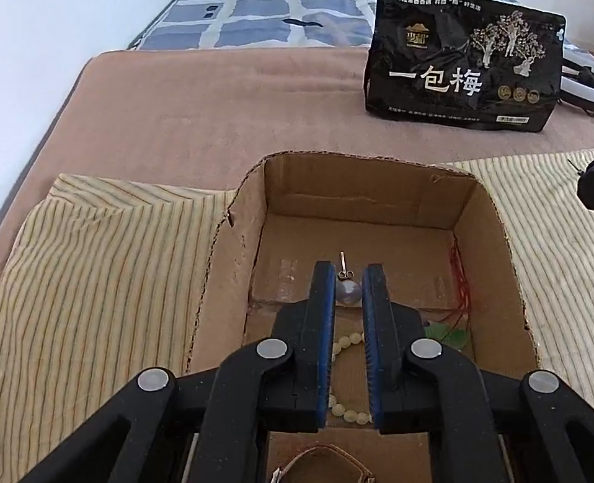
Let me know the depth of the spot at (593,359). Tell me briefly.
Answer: That's 218 mm.
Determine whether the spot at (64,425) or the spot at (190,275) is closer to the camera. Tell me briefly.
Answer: The spot at (64,425), I think.
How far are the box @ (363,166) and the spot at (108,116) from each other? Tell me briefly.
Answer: I get 316 mm.
